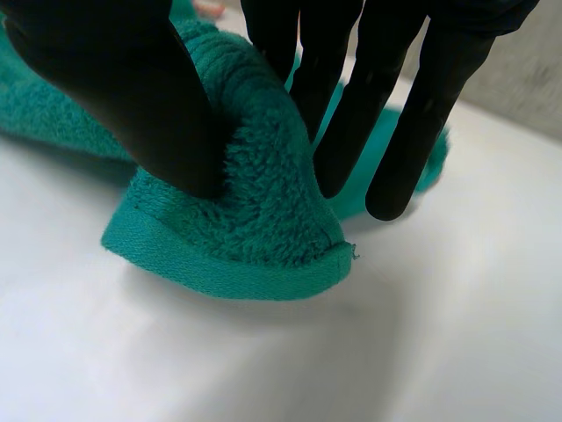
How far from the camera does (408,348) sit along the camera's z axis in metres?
0.154

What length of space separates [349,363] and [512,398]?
0.071 metres

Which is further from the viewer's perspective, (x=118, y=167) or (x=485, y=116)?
(x=485, y=116)

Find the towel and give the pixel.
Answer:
(255, 229)

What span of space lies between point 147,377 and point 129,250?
0.048m

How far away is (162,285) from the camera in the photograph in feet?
0.515

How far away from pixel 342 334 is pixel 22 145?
0.704ft

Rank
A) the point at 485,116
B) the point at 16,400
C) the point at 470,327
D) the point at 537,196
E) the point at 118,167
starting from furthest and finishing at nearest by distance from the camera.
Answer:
the point at 485,116 → the point at 537,196 → the point at 118,167 → the point at 470,327 → the point at 16,400

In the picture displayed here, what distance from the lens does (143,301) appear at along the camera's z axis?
0.489 feet

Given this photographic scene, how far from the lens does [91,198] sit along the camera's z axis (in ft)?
0.624

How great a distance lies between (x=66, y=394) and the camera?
119mm

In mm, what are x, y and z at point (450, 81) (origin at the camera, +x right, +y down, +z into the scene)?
(54, -40, 109)

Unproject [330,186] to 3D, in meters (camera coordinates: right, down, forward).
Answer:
(0.020, -0.008, 0.133)

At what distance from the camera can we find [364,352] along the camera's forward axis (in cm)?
14.8

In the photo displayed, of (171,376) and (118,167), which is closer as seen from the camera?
(171,376)

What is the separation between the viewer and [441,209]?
0.263 metres

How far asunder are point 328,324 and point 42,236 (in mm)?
143

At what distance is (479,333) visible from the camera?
0.170 meters
